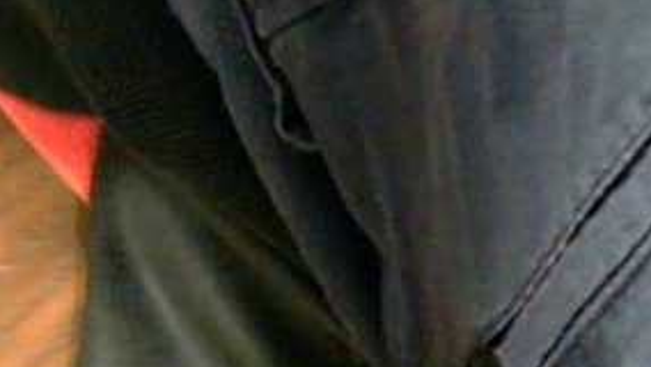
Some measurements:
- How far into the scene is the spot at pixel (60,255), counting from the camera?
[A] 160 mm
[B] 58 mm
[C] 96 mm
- [A] 160 mm
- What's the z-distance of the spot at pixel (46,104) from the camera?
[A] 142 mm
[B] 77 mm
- [A] 142 mm
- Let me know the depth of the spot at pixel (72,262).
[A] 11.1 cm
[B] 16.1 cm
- [B] 16.1 cm
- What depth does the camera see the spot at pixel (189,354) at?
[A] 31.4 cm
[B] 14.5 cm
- [B] 14.5 cm
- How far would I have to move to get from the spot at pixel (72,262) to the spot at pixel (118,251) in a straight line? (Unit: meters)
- 0.019 m
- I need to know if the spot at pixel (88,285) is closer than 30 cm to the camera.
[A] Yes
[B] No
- [A] Yes
